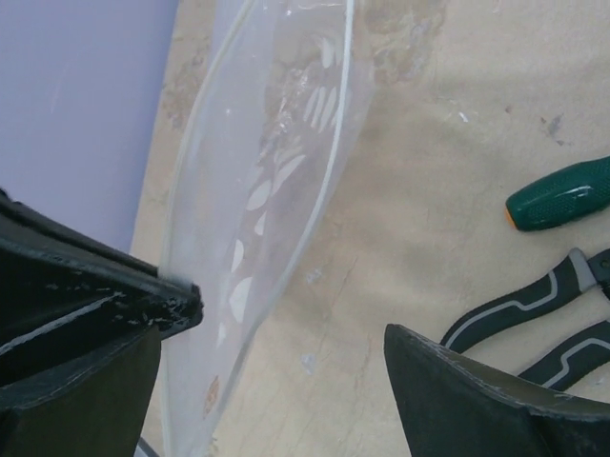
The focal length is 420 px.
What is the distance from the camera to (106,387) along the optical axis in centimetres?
9.6

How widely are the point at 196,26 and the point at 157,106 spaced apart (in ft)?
0.412

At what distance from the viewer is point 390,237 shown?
0.301m

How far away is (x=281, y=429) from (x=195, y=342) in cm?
20.2

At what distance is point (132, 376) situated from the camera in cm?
11.4

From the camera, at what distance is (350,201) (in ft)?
1.074

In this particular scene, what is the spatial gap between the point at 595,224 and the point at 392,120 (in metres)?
0.146

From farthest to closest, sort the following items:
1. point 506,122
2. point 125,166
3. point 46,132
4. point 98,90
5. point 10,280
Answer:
1. point 125,166
2. point 98,90
3. point 46,132
4. point 506,122
5. point 10,280

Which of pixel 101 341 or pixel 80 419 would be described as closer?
pixel 80 419

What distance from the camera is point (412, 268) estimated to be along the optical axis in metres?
0.287

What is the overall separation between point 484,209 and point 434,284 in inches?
2.21

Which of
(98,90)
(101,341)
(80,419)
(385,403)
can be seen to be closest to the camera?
(80,419)

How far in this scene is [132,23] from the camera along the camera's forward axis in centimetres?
53.4

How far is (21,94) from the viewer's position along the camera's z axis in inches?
17.85

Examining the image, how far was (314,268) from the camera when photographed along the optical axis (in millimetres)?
341

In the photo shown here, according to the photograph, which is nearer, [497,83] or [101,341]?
[101,341]

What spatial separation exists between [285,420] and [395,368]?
0.786ft

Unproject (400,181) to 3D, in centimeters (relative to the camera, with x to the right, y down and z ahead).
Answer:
(6.8, -3.3, 30.1)

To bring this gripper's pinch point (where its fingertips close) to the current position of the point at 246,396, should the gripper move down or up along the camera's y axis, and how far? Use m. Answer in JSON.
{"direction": "down", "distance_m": 0.116}

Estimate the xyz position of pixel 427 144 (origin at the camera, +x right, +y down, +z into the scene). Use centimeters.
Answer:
(8.4, -5.8, 29.2)

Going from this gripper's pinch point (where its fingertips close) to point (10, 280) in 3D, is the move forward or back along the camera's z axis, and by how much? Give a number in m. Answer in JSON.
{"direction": "back", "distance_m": 0.024}

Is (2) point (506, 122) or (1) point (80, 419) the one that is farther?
(2) point (506, 122)

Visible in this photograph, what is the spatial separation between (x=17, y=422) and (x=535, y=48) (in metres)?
0.299

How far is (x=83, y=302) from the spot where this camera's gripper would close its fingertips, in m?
0.065

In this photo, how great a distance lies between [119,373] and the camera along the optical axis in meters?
0.104

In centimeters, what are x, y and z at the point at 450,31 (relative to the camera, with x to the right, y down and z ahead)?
(9.9, -13.5, 29.2)

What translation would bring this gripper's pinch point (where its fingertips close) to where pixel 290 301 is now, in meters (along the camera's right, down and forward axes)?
(0.000, 0.025, 0.209)
